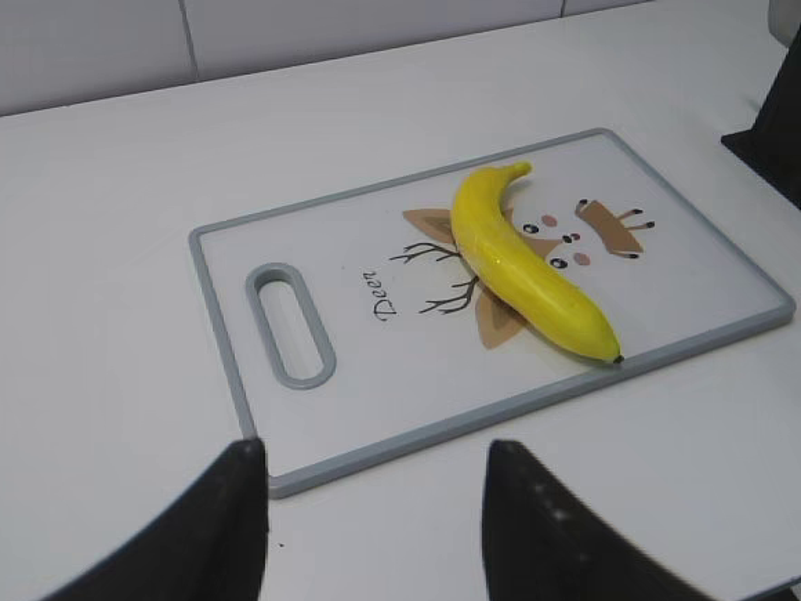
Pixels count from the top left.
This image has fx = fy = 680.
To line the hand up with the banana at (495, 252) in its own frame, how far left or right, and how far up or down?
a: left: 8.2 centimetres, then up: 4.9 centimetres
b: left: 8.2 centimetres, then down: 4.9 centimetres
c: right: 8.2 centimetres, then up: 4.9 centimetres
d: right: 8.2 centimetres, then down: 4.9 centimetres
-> d
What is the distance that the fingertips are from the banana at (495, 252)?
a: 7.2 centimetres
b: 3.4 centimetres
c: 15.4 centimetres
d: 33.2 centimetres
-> d
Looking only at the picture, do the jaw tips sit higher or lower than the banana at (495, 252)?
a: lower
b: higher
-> a
